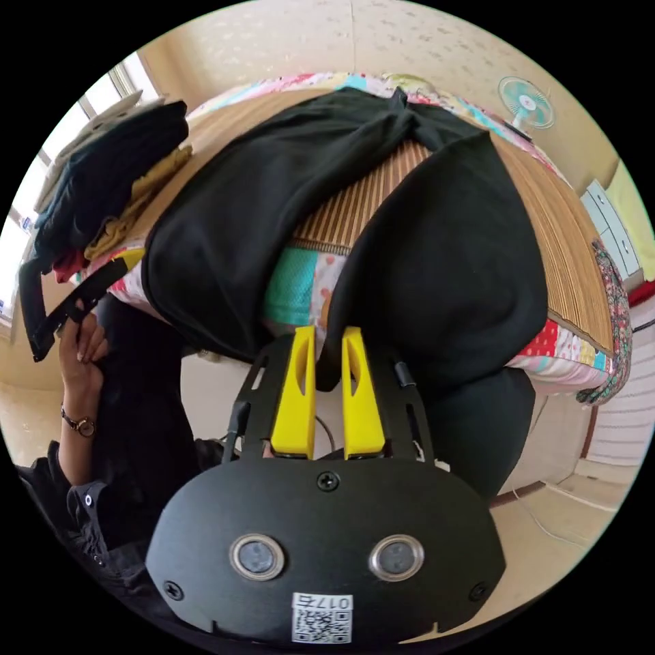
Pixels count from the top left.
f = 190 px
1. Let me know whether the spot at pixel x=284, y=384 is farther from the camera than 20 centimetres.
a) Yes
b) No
b)
